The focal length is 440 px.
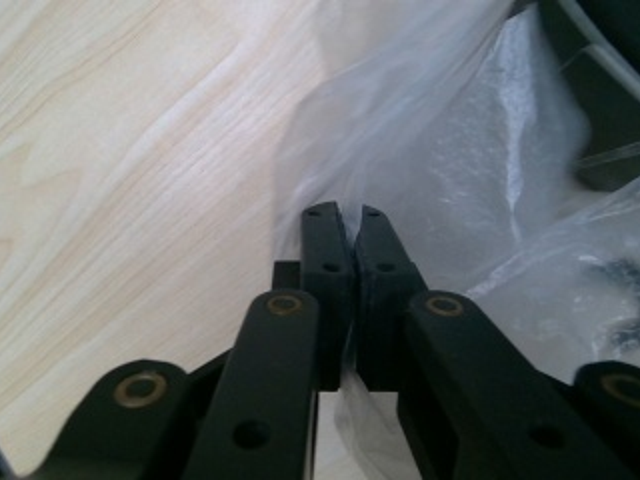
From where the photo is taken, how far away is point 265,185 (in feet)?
0.448

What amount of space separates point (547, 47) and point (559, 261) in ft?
0.164

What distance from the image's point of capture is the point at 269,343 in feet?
0.218

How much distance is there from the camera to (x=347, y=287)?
0.083 metres

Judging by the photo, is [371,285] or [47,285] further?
[47,285]

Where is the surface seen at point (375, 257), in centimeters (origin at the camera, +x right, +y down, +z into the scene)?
(1.1, 0.3, 8.8)

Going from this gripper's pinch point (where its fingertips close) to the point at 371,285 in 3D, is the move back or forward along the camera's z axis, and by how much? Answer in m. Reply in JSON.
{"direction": "back", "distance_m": 0.030}

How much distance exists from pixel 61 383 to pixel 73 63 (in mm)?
116

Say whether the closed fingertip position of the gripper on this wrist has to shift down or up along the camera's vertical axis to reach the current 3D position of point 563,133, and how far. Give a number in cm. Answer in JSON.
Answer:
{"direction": "up", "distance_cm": 2.7}

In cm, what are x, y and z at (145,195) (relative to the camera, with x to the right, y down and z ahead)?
(-5.9, -1.5, 14.6)

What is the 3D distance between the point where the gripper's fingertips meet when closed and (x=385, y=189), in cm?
1.9

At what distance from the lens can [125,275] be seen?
15.0cm

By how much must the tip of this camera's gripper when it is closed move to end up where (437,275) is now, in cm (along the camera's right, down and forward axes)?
(2.3, 0.7, 0.2)

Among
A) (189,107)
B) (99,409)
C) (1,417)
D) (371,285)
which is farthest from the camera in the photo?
(1,417)

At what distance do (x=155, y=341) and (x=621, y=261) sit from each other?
0.455 ft

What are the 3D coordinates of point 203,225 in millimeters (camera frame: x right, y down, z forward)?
(-39, -5, 142)

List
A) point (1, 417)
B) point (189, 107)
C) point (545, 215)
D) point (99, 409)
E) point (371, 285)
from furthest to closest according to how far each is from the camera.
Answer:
point (1, 417) → point (189, 107) → point (545, 215) → point (371, 285) → point (99, 409)

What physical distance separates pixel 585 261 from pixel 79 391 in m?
0.169

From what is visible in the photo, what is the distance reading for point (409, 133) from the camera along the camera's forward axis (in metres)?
0.111

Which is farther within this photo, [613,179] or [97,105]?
[97,105]

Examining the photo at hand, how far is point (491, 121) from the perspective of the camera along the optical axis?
10.3 cm

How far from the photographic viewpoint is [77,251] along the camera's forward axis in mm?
153

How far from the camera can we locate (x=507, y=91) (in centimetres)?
10.2

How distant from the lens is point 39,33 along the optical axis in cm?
15.1

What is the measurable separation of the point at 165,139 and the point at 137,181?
0.058 ft

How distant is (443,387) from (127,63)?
14.2cm
